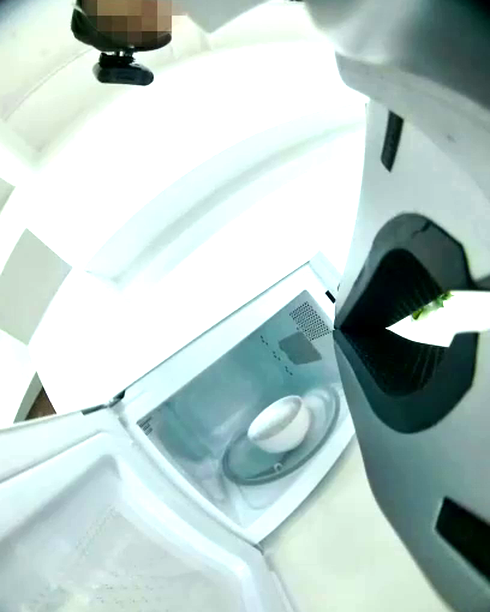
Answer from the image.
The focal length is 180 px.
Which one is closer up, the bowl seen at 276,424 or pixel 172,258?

bowl seen at 276,424

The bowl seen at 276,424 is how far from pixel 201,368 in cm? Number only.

15.6

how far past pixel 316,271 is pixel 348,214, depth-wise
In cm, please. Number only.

32.2

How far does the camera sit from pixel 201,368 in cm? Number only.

17.4

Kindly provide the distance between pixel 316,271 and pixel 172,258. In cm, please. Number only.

49.3

